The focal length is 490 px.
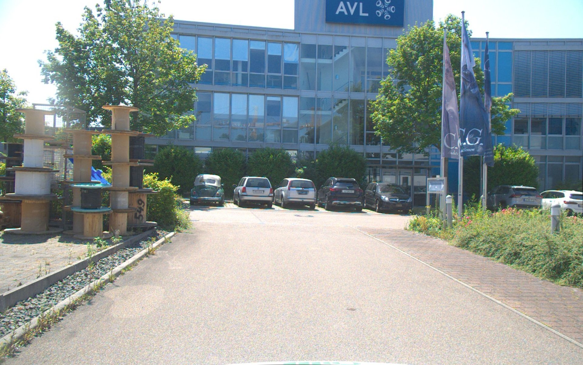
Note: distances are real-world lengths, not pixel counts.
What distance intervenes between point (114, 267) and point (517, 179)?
2896 centimetres

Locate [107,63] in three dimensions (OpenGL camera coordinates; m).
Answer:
(-9.21, 5.37, -23.88)

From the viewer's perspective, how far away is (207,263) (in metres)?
8.81

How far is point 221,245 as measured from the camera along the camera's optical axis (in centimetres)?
1113

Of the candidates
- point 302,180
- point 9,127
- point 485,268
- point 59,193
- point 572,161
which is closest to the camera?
point 485,268

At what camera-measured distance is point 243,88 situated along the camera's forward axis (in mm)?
33844

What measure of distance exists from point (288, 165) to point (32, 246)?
21.7 metres

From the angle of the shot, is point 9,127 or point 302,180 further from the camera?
point 9,127

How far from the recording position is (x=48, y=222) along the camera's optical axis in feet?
36.6

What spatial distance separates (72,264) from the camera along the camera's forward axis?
726 centimetres

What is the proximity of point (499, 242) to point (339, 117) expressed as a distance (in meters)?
27.1

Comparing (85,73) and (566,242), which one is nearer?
(566,242)

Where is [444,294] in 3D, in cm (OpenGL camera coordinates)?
(202, -150, -670)

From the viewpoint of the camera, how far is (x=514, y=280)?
7833mm

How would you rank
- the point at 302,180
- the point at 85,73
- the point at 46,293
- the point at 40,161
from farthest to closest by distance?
the point at 302,180
the point at 85,73
the point at 40,161
the point at 46,293

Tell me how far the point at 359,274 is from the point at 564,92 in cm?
3372

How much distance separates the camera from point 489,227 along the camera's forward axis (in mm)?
11007

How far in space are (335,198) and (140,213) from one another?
44.7 ft

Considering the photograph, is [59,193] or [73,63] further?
[73,63]

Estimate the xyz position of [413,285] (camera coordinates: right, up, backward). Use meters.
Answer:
(1.73, -1.48, -7.21)

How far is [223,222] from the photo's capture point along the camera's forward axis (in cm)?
1613

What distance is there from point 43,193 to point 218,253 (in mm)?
4277

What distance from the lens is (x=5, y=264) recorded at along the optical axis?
7.34 metres
